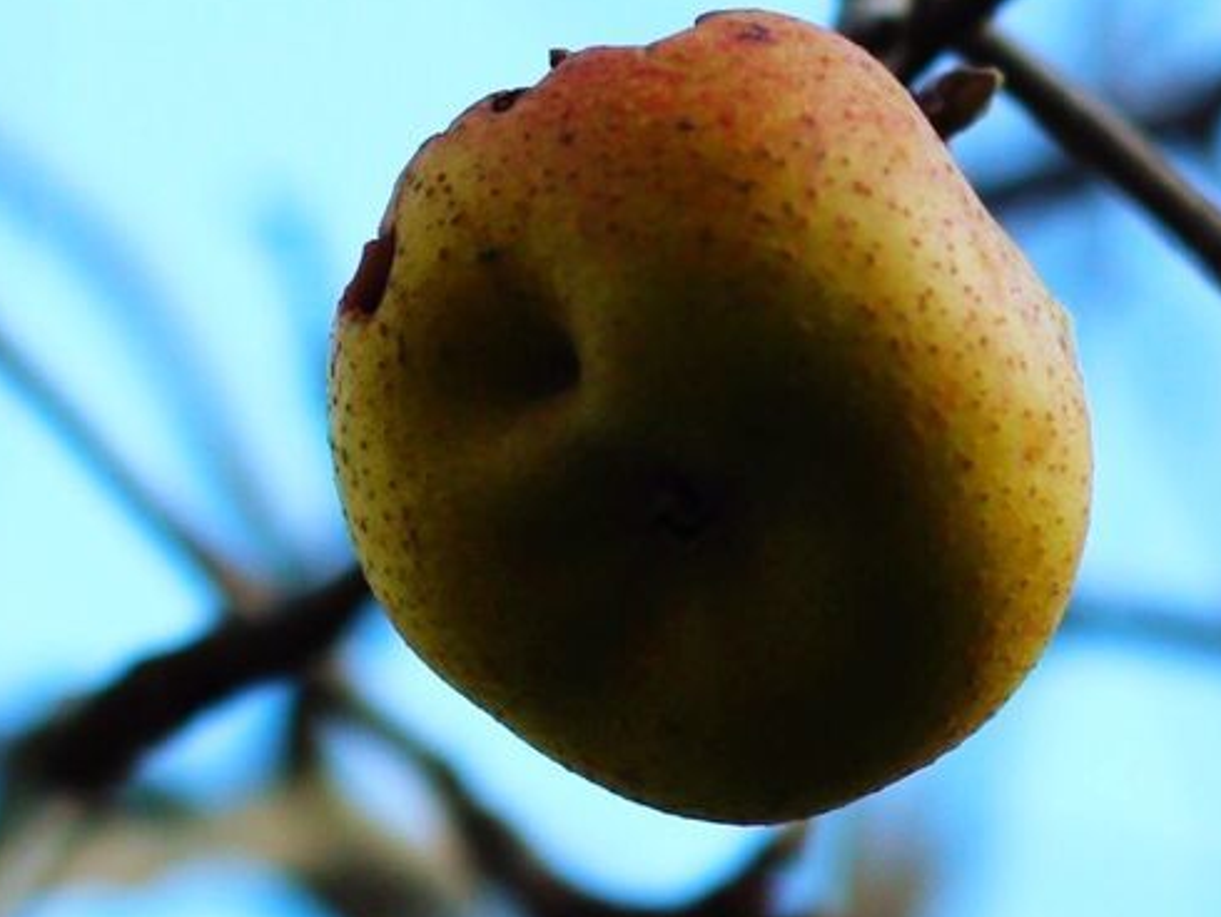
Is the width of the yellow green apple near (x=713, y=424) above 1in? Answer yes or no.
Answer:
Yes
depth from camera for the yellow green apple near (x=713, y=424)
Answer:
I'd estimate 41cm.
